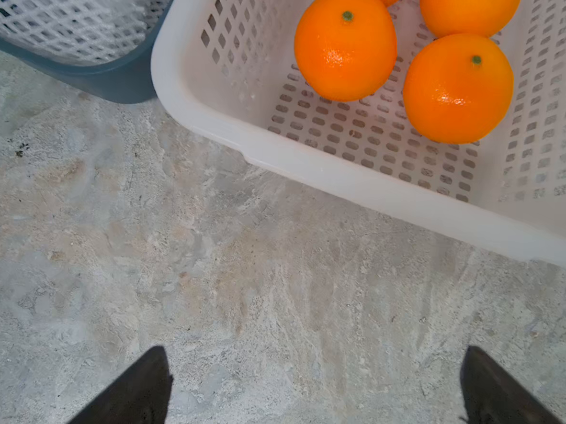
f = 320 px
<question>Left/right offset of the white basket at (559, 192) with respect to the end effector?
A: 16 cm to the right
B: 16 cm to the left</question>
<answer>A</answer>
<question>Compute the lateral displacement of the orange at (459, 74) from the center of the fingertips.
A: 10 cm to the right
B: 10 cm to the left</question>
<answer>A</answer>
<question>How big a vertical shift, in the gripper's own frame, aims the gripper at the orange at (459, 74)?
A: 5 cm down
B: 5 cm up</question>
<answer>B</answer>
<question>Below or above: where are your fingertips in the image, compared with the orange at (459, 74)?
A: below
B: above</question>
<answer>A</answer>
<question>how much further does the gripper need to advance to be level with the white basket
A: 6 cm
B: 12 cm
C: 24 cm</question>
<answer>B</answer>
